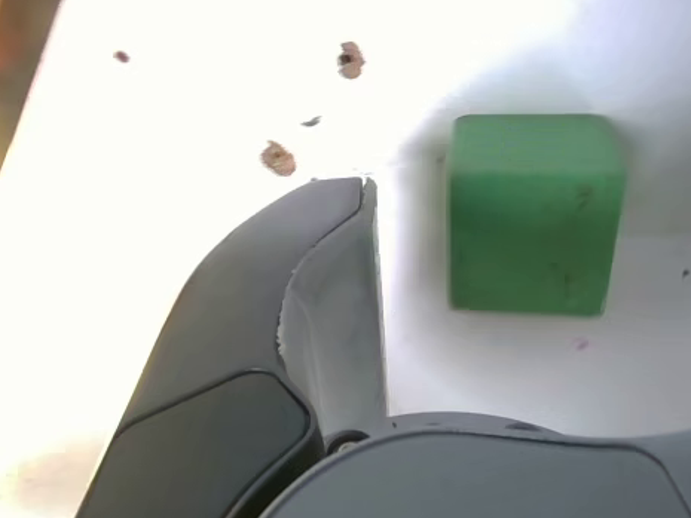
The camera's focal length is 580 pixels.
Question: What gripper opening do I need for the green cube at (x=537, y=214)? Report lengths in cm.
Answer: Around 3.9 centimetres.

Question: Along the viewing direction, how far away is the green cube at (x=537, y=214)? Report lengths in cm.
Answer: Around 13.3 centimetres.

